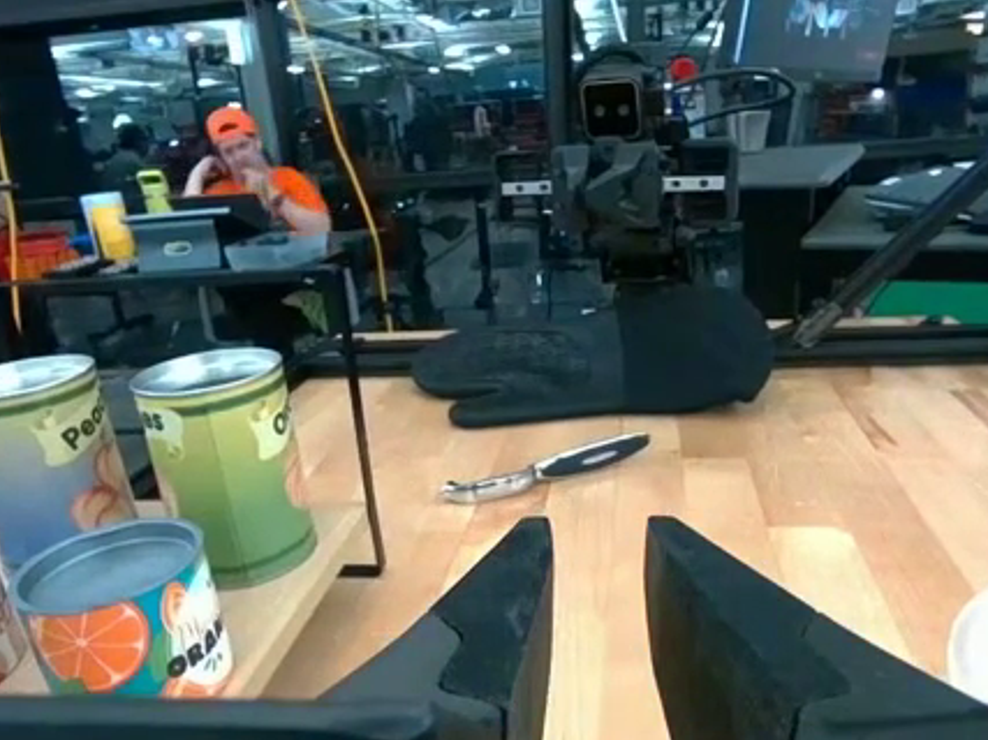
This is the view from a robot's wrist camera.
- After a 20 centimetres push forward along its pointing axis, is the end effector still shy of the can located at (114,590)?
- no
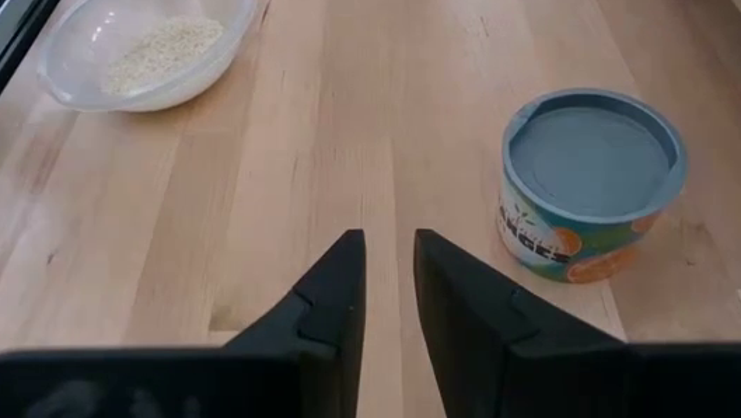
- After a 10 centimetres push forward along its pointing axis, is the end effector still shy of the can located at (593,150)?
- no
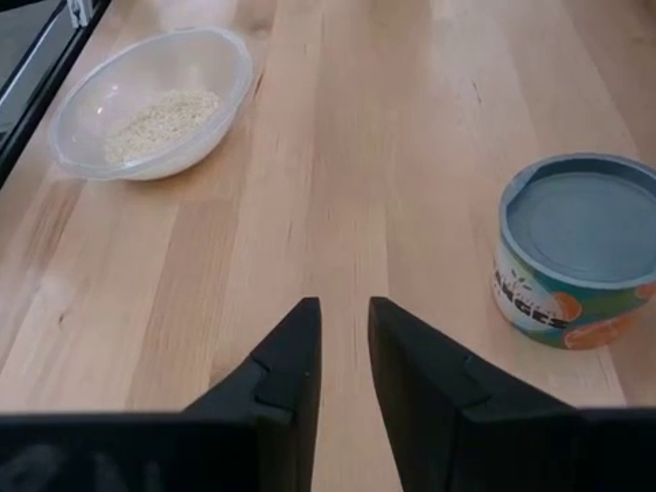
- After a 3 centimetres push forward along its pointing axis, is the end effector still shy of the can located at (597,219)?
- yes
